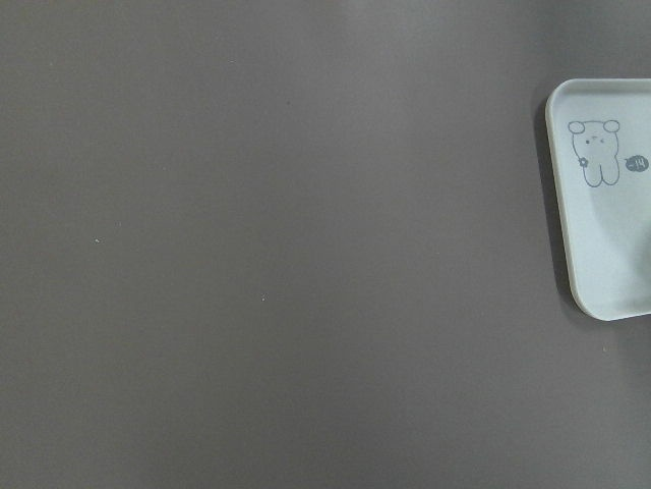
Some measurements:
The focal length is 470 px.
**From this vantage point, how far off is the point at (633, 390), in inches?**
16.8 in, roughly.

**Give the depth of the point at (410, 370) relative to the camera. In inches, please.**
It's 14.9 in away.

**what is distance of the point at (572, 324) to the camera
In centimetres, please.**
41.7 cm.

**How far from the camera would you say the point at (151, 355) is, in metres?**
About 0.331 m.

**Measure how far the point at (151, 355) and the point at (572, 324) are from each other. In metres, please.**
It's about 0.351 m.

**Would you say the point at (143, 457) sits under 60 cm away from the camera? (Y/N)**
Y

